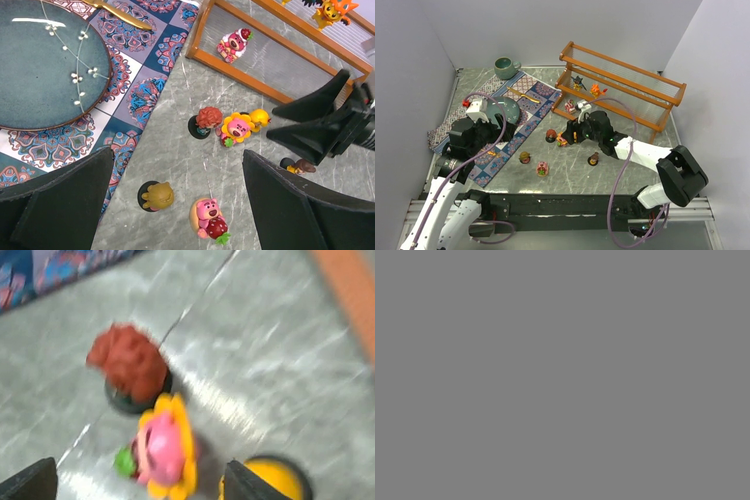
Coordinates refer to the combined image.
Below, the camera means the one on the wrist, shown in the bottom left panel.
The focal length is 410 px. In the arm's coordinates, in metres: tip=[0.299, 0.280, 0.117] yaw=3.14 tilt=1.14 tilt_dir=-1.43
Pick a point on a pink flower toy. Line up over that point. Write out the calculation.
Pink flower toy: pixel (162, 450)
Spot straight below the gripper: (178, 483)
Gap right in the image ≈ -0.006 m
Gap up in the image ≈ 0.015 m
Image right, in the arm's axes = (cos(yaw), sin(yaw)) = (cos(3.14), sin(3.14)) = (-1.000, 0.002)
Image up, in the arm's axes = (-sin(yaw), cos(yaw)) = (-0.002, -1.000)
Move = gap right × image right + gap up × image up = -0.006 × (-1.000, 0.002) + 0.015 × (-0.002, -1.000) = (0.006, -0.015) m
Target = tip + move = (0.299, 0.280) + (0.006, -0.015) = (0.305, 0.265) m
Length of the move = √(0.006² + (-0.015)²) = 0.016 m
Lined up before the move (within 0.02 m)? 0.016 < 0.02, so yes
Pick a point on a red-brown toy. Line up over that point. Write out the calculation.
Red-brown toy: pixel (129, 361)
Spot straight below the gripper: (178, 483)
Gap right in the image ≈ -0.024 m
Gap up in the image ≈ 0.063 m
Image right, in the arm's axes = (cos(yaw), sin(yaw)) = (cos(3.14), sin(3.14)) = (-1.000, 0.002)
Image up, in the arm's axes = (-sin(yaw), cos(yaw)) = (-0.002, -1.000)
Move = gap right × image right + gap up × image up = -0.024 × (-1.000, 0.002) + 0.063 × (-0.002, -1.000) = (0.024, -0.063) m
Target = tip + move = (0.299, 0.280) + (0.024, -0.063) = (0.323, 0.217) m
Length of the move = √(0.024² + (-0.063)²) = 0.067 m
Lined up before the move (within 0.02 m)? 0.067 ≥ 0.02, so no
